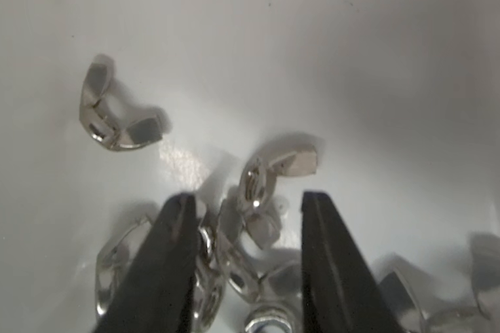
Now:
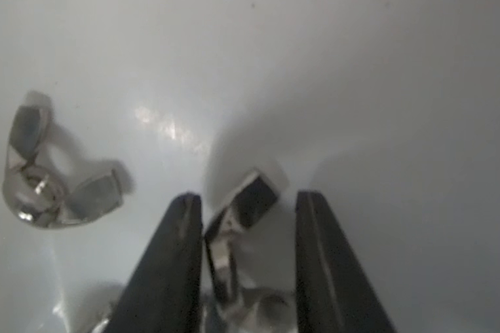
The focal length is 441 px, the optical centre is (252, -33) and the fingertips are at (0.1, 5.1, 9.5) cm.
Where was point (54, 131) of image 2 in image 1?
[114, 84]
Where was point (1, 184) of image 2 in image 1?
[77, 115]
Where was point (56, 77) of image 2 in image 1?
[118, 45]
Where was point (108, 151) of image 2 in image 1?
[153, 100]
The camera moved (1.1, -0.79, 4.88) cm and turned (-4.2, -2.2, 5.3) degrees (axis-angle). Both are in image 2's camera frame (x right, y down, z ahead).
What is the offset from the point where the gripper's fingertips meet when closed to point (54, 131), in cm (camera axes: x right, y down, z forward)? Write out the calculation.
In image 1: (114, 84)
Lens distortion: small
Corrected for the turn = (114, 84) rotated by (4.2, 2.2, -5.3) degrees = (144, 60)
Parallax in x = 144 - 54 = 90 px
Pixels from centre = 144 - 252 = -108 px
Depth = (focal length * move right - pixels from centre * move ahead) / parallax = (441 * 1.1 - (-108) * 4.88) / 90 = (485.1 - (-527.04)) / 90 = 1012.14 / 90 = 11.2 cm
Right of the camera: about -5.0 cm
Down from the camera: about 3.9 cm
Offset = (right, down, depth) - fingertips = (-5.0, 3.9, 11.2) - (0.1, 5.1, 9.5) = (-5.1, -1.2, 1.7) cm
Between the fingers? no
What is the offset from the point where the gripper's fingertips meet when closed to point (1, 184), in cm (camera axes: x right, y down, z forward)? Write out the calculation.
In image 1: (77, 115)
Lens distortion: small
Corrected for the turn = (77, 115) rotated by (4.2, 2.2, -5.3) degrees = (112, 92)
Parallax in x = 112 - 1 = 111 px
Pixels from centre = 112 - 252 = -140 px
Depth = (focal length * move right - pixels from centre * move ahead) / parallax = (441 * 1.1 - (-140) * 4.88) / 111 = (485.1 - (-683.2)) / 111 = 1168.3 / 111 = 10.5 cm
Right of the camera: about -6.0 cm
Down from the camera: about 4.8 cm
Offset = (right, down, depth) - fingertips = (-6.0, 4.8, 10.5) - (0.1, 5.1, 9.5) = (-6.1, -0.3, 1.0) cm
Between the fingers? no
